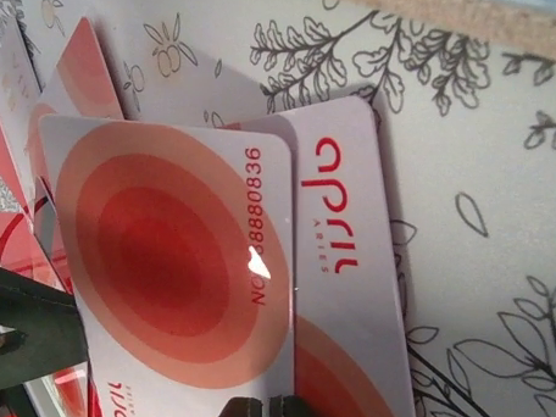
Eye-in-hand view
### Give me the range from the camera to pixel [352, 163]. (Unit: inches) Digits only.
3

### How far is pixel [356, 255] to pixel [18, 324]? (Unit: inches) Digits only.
3

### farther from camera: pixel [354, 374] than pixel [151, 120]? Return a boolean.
false

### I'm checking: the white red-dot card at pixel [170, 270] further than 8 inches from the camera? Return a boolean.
false

